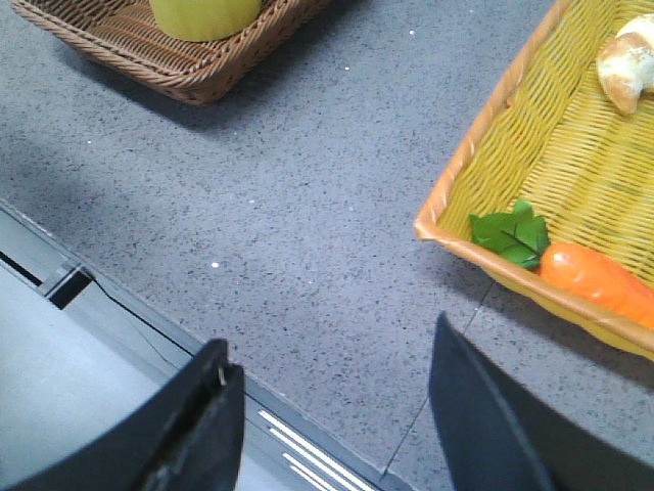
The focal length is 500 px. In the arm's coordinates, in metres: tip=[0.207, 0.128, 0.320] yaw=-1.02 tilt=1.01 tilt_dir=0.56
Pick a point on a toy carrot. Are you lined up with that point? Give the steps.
Toy carrot: at (599, 281)
Where the gripper would land if lowered vertically: below the picture
Gap right in the picture ~ 0.156 m
Gap up in the picture ~ 0.114 m
Picture right, in the arm's axes = (cos(yaw), sin(yaw)) = (cos(-1.02), sin(-1.02)) = (0.523, -0.852)
Picture up, in the arm's axes = (-sin(yaw), cos(yaw)) = (0.852, 0.523)
Move = gap right * picture right + gap up * picture up = 0.156 * (0.523, -0.852) + 0.114 * (0.852, 0.523) = (0.179, -0.073) m
Goal = tip + move = (0.207, 0.128) + (0.179, -0.073) = (0.386, 0.055) m
Length of the move = sqrt(0.179**2 + (-0.073)**2) = 0.193 m
Lined up (within 0.02 m)? 0.193 >= 0.02, so no
